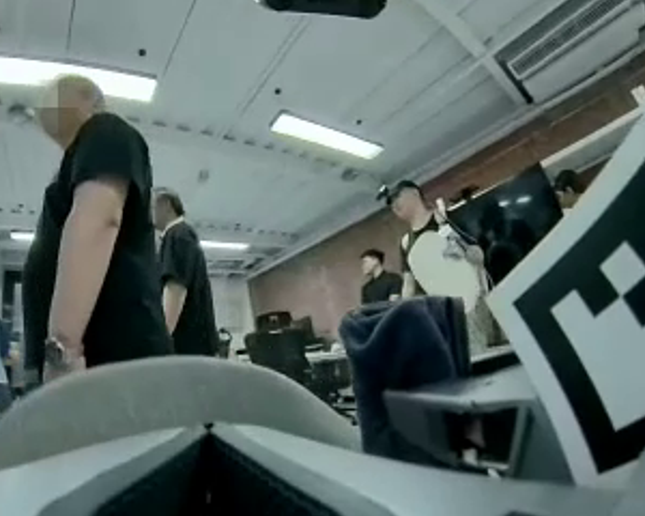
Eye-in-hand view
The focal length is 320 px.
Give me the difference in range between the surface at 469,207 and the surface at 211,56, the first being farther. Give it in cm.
72
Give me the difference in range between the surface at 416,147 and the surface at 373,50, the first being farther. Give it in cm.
148
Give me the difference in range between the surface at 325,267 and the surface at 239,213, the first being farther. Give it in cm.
72
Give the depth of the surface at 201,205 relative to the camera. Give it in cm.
399
